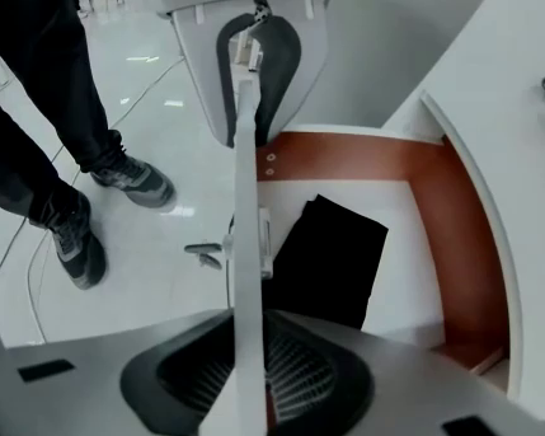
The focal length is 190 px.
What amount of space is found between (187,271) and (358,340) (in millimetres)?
455

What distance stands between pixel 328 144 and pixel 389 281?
19.5 centimetres

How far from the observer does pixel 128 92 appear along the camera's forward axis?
58.5cm

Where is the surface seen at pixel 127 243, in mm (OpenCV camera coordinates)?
(-375, 69, 417)

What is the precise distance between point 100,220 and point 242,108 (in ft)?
1.766

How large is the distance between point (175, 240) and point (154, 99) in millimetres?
586

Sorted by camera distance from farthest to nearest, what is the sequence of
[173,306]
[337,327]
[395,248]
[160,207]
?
[160,207], [173,306], [395,248], [337,327]

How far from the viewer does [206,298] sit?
42.9 cm

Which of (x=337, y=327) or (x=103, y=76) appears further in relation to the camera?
(x=103, y=76)

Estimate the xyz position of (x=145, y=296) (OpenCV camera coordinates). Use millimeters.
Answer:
(-302, 193, 385)

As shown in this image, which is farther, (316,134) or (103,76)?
(103,76)

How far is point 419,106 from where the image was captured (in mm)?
166

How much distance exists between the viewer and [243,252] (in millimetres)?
109

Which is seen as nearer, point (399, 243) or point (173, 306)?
point (399, 243)

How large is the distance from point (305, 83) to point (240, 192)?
90 millimetres

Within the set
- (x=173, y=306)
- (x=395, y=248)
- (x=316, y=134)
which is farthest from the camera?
(x=173, y=306)

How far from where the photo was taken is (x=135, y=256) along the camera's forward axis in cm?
41.2

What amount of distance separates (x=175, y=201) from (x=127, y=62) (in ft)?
2.992

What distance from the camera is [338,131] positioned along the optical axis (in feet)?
0.670

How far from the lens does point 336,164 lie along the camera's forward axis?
0.252 metres

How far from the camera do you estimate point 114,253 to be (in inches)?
15.66

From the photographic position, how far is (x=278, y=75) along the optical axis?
122mm

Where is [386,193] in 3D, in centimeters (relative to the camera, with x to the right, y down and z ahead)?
(18.1, -3.7, 27.8)
